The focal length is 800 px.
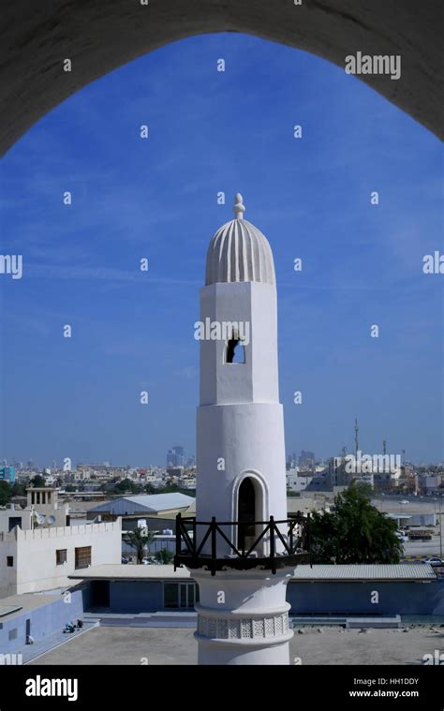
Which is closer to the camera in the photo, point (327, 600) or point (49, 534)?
point (327, 600)

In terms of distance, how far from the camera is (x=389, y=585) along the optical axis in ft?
101

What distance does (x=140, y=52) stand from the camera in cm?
352

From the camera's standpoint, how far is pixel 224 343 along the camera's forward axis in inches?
539

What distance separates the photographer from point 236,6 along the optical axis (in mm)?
3148

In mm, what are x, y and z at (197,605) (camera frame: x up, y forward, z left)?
(-4107, 13094, 408)

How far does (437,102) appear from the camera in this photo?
262 cm

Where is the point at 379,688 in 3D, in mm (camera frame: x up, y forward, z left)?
(-2473, 5930, -1174)

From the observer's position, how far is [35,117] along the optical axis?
9.90 feet

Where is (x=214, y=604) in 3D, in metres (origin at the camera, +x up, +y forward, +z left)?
(-3.99, 12.77, 0.11)

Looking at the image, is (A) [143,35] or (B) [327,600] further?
(B) [327,600]

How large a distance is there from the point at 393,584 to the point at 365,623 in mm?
2779

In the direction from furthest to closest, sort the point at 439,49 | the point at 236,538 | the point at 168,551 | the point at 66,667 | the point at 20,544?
the point at 168,551
the point at 20,544
the point at 236,538
the point at 66,667
the point at 439,49

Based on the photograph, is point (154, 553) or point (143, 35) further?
point (154, 553)

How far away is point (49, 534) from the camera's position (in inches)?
1486

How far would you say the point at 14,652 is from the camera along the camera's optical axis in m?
25.7

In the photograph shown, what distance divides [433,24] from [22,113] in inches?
56.7

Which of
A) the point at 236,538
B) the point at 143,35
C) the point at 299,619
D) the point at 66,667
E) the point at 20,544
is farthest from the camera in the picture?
the point at 20,544

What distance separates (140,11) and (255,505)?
10983mm

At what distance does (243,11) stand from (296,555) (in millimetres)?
10853

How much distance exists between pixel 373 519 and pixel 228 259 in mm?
30732

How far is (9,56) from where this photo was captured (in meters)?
2.37

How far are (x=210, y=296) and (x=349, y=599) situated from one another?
20.9m
